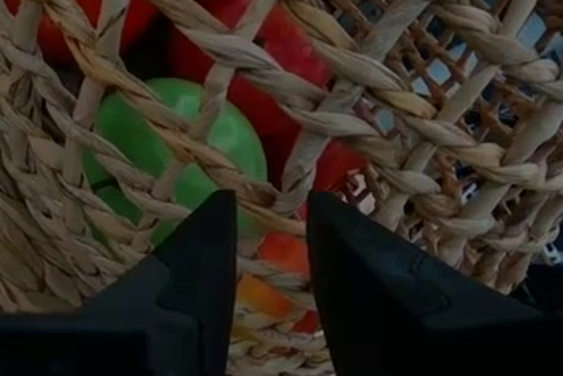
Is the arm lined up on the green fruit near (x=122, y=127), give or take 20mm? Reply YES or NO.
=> NO
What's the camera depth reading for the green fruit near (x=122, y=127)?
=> About 143mm
